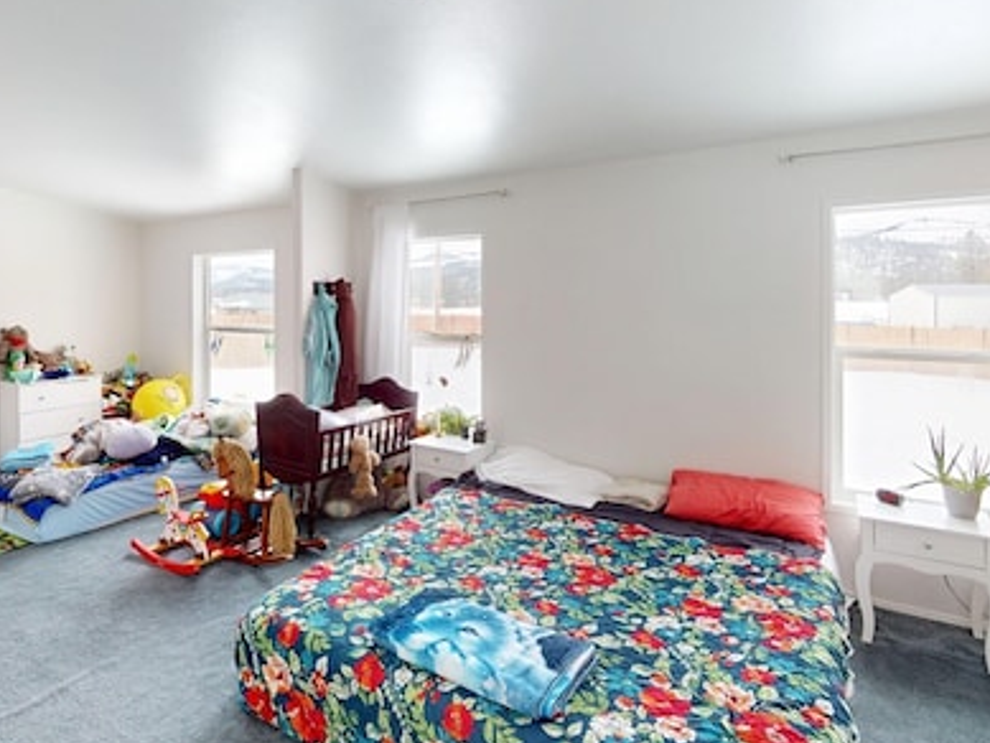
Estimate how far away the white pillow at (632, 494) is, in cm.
308.6
